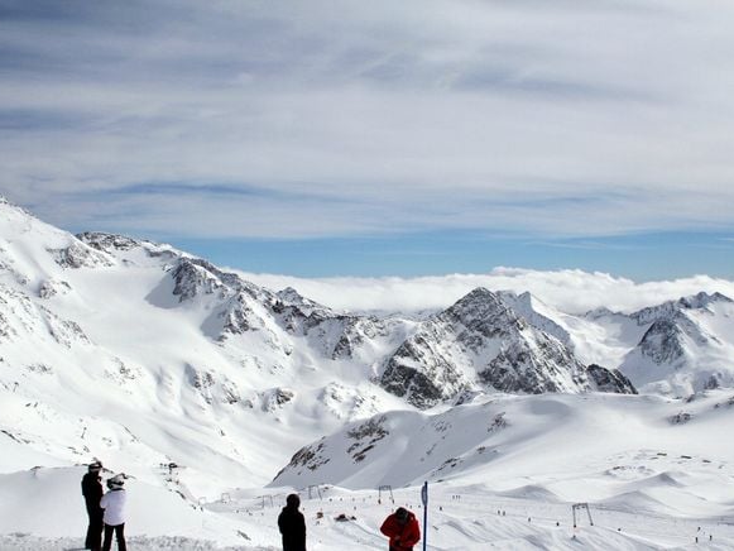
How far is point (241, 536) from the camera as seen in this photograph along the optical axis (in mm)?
25413

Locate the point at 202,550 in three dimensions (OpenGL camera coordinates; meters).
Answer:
(-4.44, -7.44, -20.31)

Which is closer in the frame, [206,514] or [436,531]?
[206,514]

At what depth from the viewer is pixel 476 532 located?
35.9m

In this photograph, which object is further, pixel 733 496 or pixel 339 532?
pixel 733 496

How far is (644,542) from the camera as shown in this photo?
111ft

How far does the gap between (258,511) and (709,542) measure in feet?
106

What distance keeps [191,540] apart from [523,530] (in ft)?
63.1

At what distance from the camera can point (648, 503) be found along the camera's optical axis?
165 ft

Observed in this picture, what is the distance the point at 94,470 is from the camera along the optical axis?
18.5 metres

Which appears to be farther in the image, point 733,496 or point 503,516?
point 733,496

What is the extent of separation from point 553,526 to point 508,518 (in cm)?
254

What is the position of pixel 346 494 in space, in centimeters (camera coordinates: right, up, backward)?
(-174, -1907, -6490)

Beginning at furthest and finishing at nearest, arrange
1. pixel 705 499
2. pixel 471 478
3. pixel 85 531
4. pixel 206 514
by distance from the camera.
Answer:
1. pixel 471 478
2. pixel 705 499
3. pixel 206 514
4. pixel 85 531

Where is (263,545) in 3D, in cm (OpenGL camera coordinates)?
(-329, -860, -2385)

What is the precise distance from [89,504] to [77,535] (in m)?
4.18

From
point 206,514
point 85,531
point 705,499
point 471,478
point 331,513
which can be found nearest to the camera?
point 85,531

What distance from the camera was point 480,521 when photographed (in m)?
37.5

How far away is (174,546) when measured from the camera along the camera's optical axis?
2038 cm

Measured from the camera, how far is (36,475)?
24651 millimetres

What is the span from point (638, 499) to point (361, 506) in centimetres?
1935

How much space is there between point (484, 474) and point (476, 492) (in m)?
18.2

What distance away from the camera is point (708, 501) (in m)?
52.9
